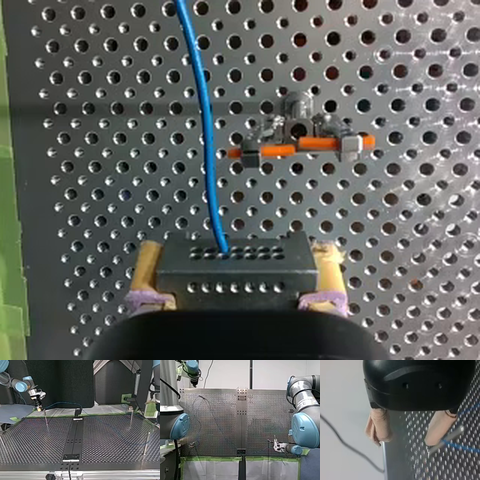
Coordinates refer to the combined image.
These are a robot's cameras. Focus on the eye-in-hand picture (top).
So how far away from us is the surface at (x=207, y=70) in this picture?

I'd say 28.3 cm.

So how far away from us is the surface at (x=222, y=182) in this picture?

I'd say 30.9 cm.

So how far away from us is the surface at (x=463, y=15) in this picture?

I'd say 25.7 cm.

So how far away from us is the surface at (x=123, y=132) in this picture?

I'd say 30.3 cm.

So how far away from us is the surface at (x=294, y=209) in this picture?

I'd say 30.3 cm.

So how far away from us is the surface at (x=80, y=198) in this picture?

I'd say 31.8 cm.

